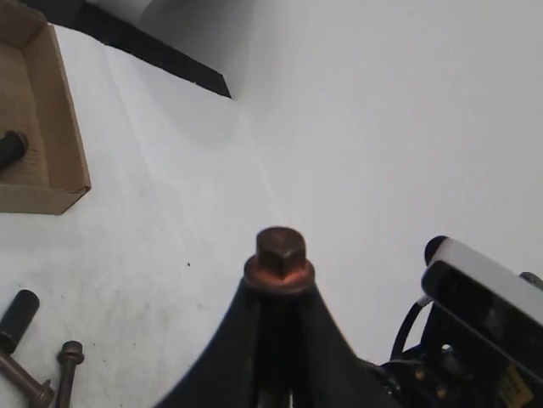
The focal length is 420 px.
In this image, the depth of point [111, 241] is roughly fifteen inches.
Looking at point [5, 347] and point [344, 211], the one further back is point [344, 211].
Of point [340, 145] and point [279, 253], the one sitting further away is point [340, 145].
Along the camera's viewing axis, point [368, 148] is twenty-four inches out.
Going straight from point [111, 241] to point [5, 347] covers five inches.
The distance between the lens and point [60, 393] is eleven inches.
The vector from point [279, 253] to point [340, 145] has a length of twenty-two inches.
